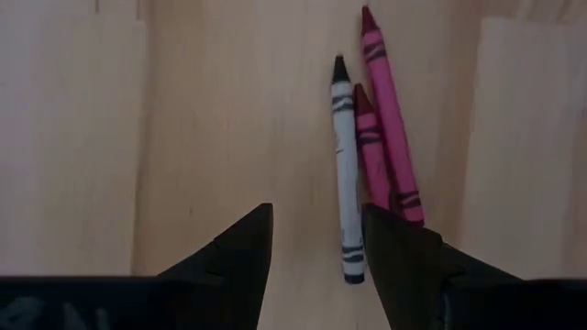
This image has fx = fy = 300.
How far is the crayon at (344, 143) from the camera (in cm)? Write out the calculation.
Actual size ≈ 9.3 cm
Edges: (339, 56), (354, 283)
Size in pixels = √((354 − 339)² + (283 − 56)²) = 227 px
Distance = focal length × actual size ÷ size in pixels = 300 × 9.3 ÷ 227 = 12.3 cm
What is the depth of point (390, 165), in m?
0.121
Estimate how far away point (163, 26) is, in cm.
12.1
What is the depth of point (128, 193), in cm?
12.3
